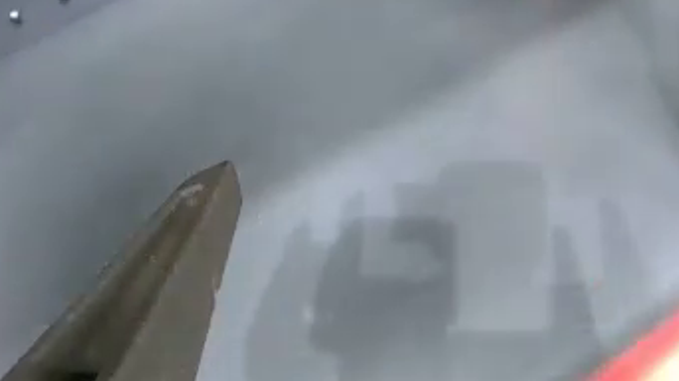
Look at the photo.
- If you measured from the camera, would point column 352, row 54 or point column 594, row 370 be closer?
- Point column 594, row 370
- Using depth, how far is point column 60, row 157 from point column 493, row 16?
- Approximately 0.223 meters
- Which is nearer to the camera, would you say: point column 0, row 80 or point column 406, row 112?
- Point column 406, row 112
